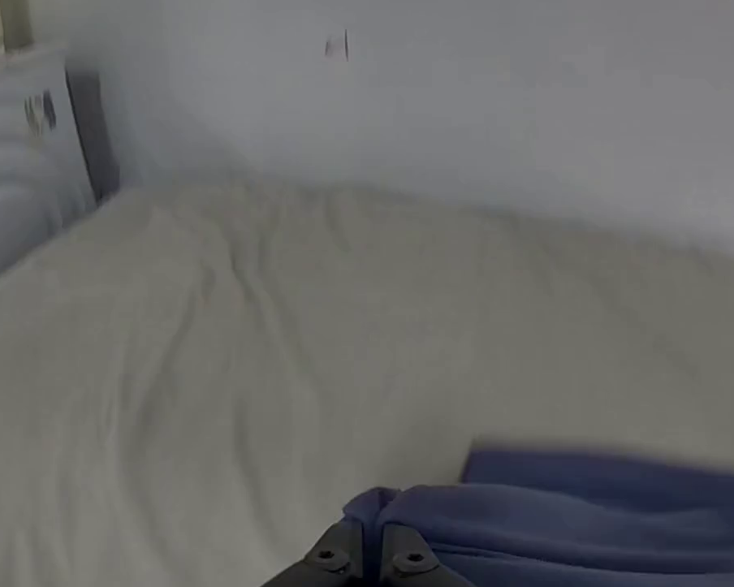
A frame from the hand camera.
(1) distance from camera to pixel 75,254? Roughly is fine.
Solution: Around 62cm.
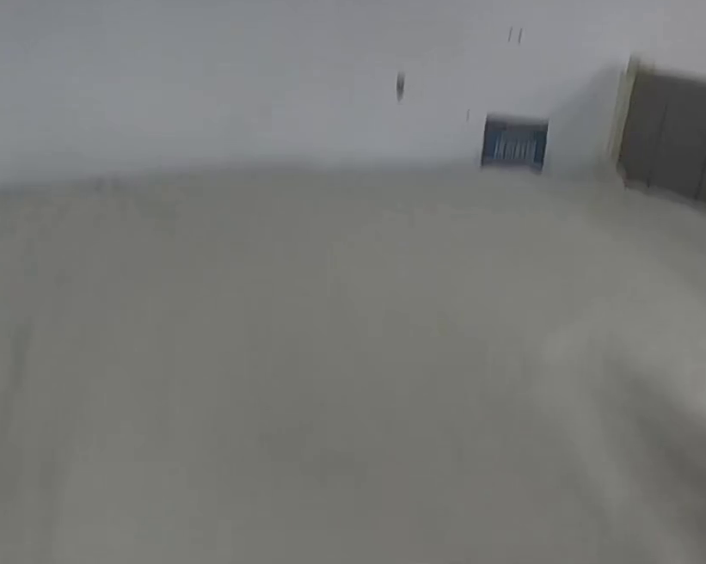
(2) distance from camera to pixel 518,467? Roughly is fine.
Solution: Around 30cm.
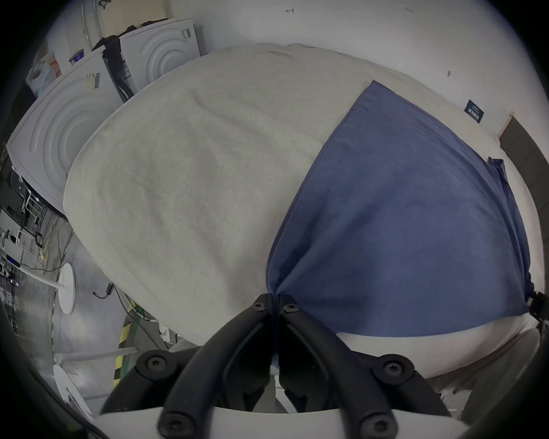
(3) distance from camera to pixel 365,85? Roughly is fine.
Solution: Around 27cm.
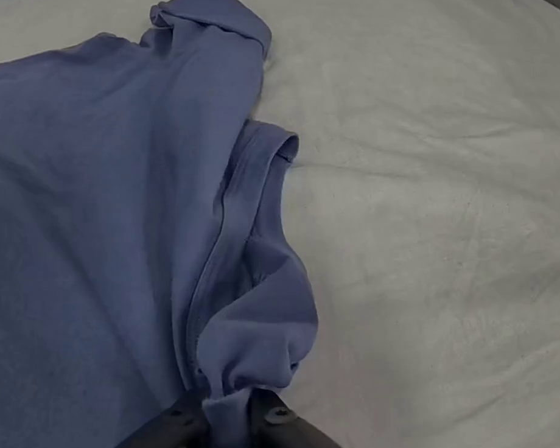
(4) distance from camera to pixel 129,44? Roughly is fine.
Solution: Around 27cm.
